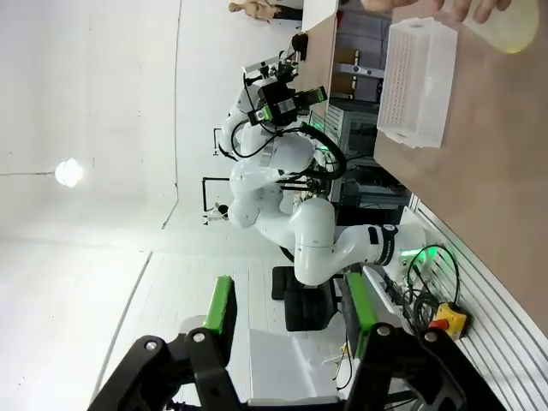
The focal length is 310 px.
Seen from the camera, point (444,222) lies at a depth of 0.59 meters.
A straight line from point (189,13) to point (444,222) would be 3.90 meters long.
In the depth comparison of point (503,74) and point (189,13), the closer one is point (503,74).
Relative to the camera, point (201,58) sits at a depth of 3.52 meters.
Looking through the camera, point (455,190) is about 0.55 meters away.
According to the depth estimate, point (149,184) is 4.12 meters from the camera.
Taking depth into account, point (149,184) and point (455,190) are 4.17 meters apart.
